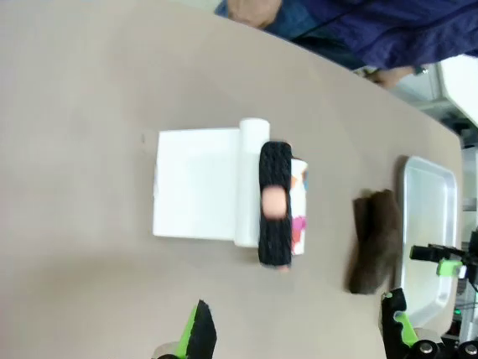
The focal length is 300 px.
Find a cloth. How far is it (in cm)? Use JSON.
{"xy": [376, 241], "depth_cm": 45.4}
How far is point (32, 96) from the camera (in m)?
0.210
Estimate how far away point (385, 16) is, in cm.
39.7
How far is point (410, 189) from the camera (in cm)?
55.3
